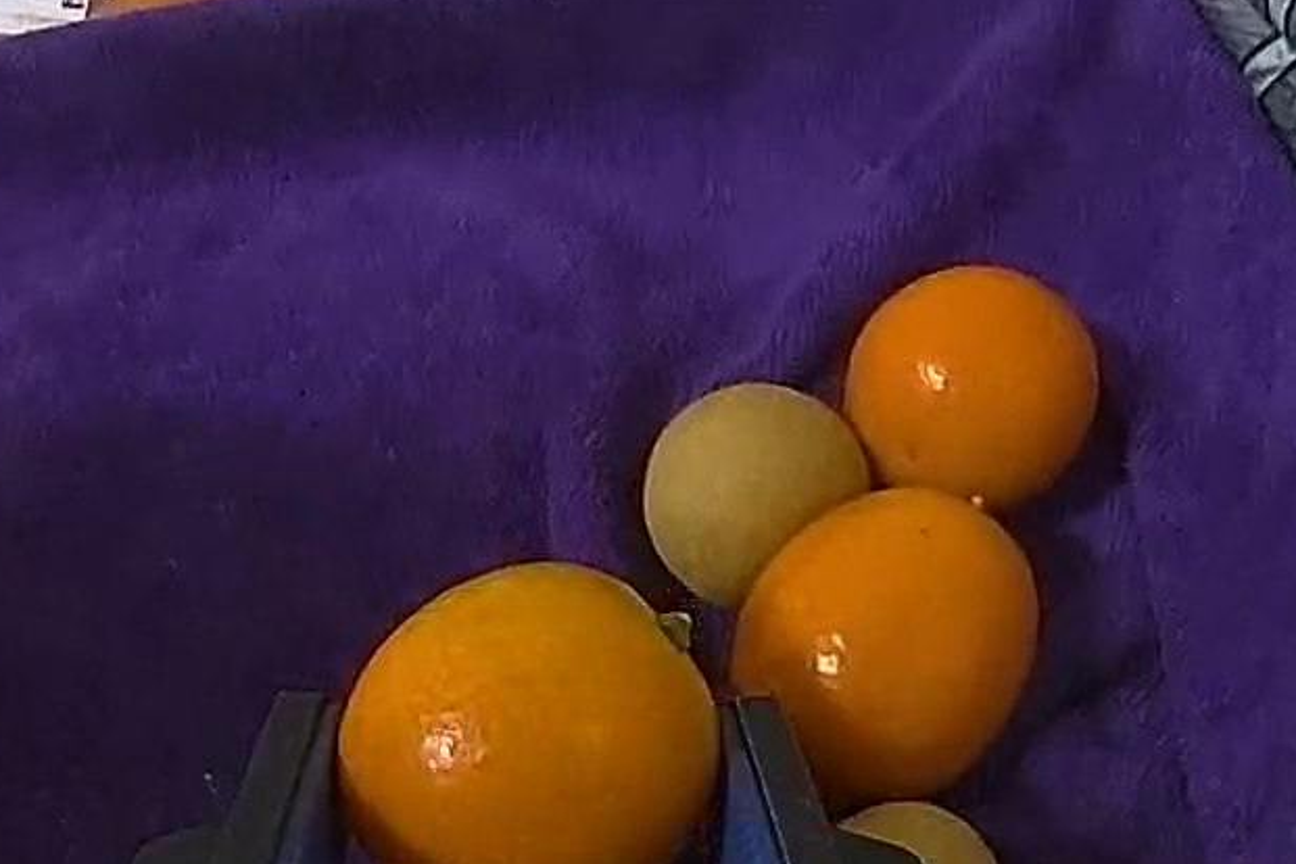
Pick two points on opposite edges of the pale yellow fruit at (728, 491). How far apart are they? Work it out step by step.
True size ≈ 2.7 cm
Endpoints: (656, 555), (825, 406)
Apparent size = √((825 - 656)² + (555 - 406)²) = 225 px
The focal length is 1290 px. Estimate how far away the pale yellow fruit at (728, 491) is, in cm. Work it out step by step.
Distance from the camera = focal length × true size / apparent size = 1290 × 2.7 / 225 = 15.5 cm
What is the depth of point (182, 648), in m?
0.174
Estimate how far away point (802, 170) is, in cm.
20.5
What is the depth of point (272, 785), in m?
0.099
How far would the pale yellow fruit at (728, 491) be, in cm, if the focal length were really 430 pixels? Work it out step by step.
Distance from the camera = focal length × true size / apparent size = 430 × 2.7 / 225 = 5.2 cm
